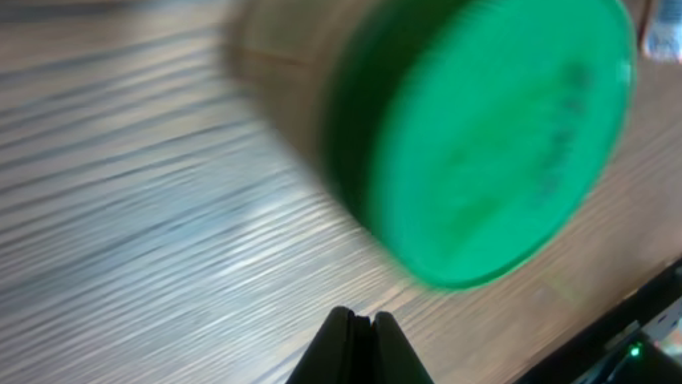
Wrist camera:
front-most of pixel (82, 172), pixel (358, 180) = Pixel (358, 180).
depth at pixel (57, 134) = 12 cm.
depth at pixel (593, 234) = 31 cm.
